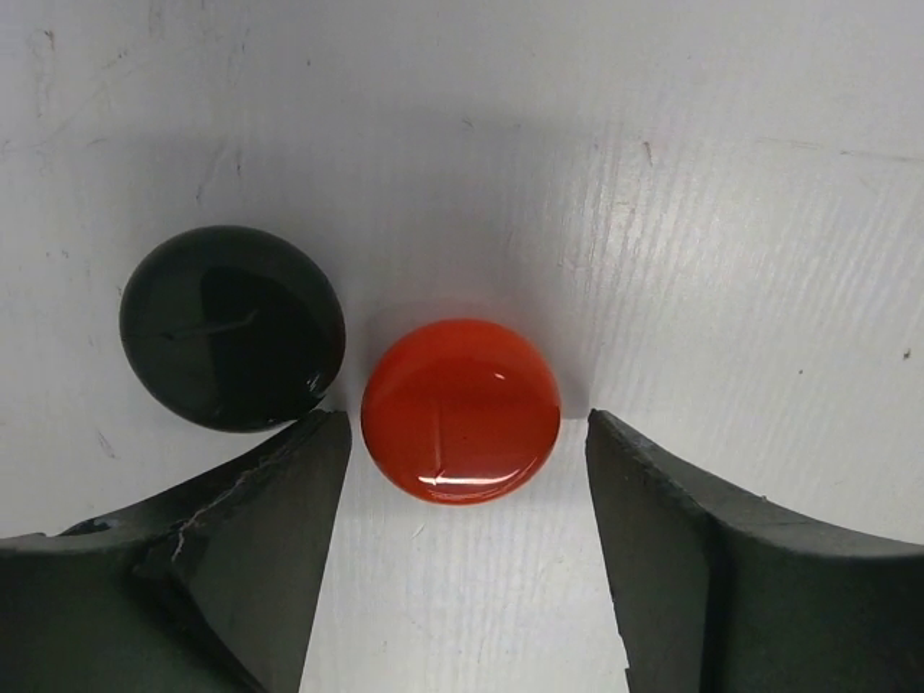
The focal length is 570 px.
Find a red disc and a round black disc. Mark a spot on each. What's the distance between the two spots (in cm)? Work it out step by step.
Red disc: pixel (459, 400), depth ≈ 12.9 cm
Round black disc: pixel (233, 318), depth ≈ 12.0 cm
Offset across the image ≈ 5.1 cm
Depth offset = 12.9 - 12.0 = 0.9 cm
Distance = sqrt(offset across the image^2 + depth offset^2) = sqrt(5.1^2 + 0.9^2) = 5.2 cm
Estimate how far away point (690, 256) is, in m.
0.139
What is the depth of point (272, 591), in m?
0.097
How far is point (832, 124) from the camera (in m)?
0.128
